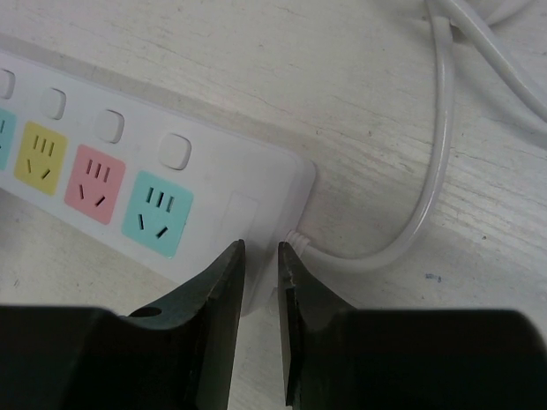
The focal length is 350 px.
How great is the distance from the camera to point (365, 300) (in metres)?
0.163

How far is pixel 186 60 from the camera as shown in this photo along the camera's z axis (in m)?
0.195

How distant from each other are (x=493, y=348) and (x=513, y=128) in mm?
144

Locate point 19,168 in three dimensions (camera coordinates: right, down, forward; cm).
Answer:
(-14.3, -2.0, 19.4)

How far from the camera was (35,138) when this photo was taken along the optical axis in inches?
7.47

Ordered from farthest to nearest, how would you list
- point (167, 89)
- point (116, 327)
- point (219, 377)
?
point (167, 89)
point (219, 377)
point (116, 327)

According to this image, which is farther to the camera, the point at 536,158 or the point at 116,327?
the point at 536,158

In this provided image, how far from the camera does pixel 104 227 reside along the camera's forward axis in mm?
176

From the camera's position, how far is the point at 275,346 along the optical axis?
0.586 ft

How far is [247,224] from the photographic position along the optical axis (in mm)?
154

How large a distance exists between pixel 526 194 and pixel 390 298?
72 millimetres

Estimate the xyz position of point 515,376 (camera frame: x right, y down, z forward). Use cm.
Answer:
(2.2, 1.5, 3.0)

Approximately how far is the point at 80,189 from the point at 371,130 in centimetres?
15.1

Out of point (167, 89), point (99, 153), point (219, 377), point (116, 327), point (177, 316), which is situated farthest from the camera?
point (167, 89)

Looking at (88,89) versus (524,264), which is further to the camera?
(88,89)

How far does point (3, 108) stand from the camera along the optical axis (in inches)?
7.79

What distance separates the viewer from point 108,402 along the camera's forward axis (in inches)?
1.65

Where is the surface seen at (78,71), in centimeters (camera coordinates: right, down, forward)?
(-12.5, -8.5, 22.2)

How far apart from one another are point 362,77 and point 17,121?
7.46 inches

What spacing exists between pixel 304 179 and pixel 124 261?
12.8 centimetres

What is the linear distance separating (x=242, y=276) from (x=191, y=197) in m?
0.044

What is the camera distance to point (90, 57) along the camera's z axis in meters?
0.218

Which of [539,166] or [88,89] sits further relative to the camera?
[88,89]
